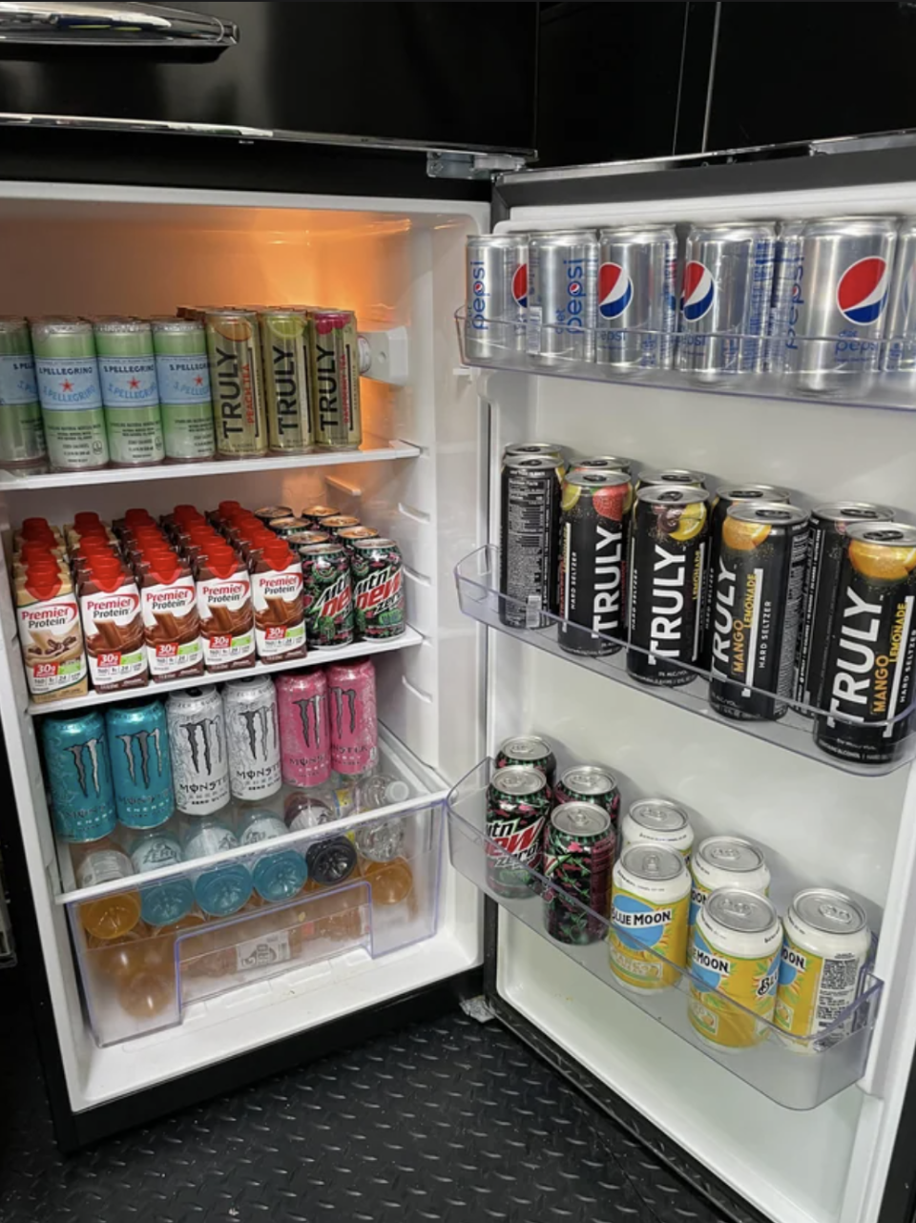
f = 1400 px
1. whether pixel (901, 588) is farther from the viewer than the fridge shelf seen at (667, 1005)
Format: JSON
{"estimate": false}
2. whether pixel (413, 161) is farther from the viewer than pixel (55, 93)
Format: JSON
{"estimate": true}
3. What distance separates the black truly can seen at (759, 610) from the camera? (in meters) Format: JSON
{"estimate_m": 1.100}
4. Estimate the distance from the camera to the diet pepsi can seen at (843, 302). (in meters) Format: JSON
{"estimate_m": 1.004}
